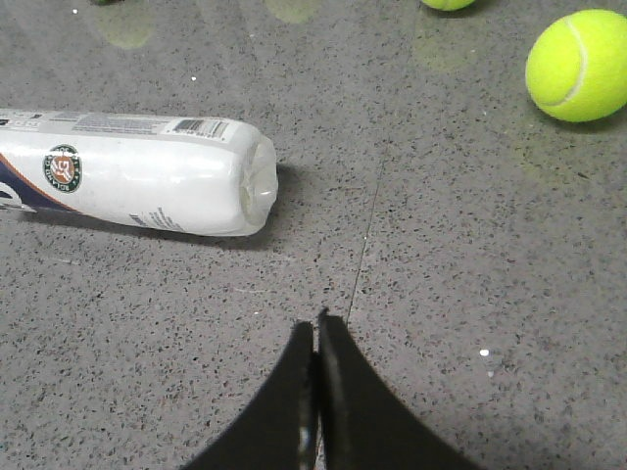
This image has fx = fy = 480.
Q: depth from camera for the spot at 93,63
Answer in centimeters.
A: 51.9
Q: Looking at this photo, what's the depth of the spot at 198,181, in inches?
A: 10.0
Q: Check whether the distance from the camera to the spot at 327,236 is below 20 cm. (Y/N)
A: N
